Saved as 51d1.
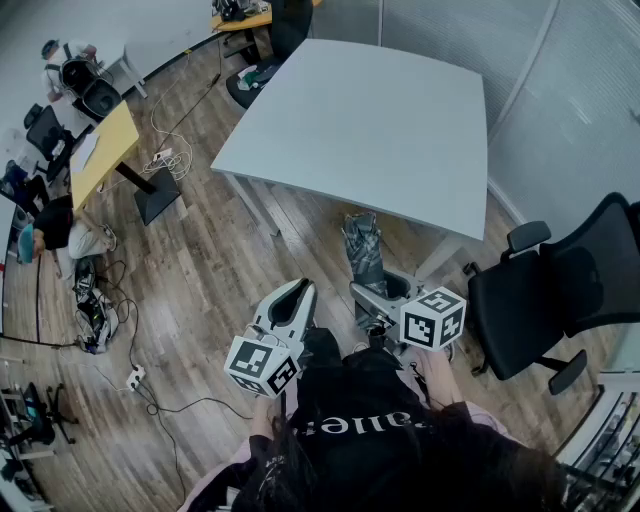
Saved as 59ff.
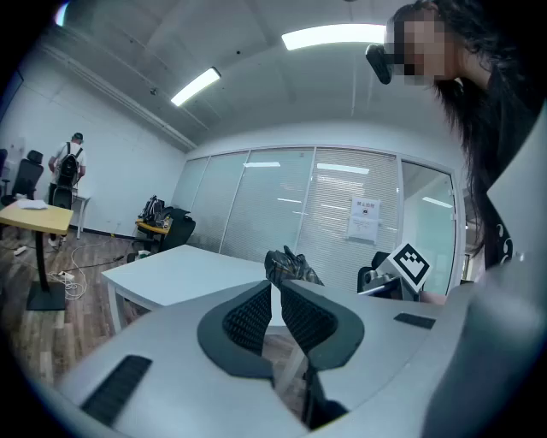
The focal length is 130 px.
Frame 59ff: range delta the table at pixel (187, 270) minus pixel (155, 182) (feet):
-5
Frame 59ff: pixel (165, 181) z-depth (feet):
8
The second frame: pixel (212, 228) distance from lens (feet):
6
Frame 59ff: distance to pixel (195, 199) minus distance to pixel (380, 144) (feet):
3
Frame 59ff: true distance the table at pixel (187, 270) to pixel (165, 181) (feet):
10
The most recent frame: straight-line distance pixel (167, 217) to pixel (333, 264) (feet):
8
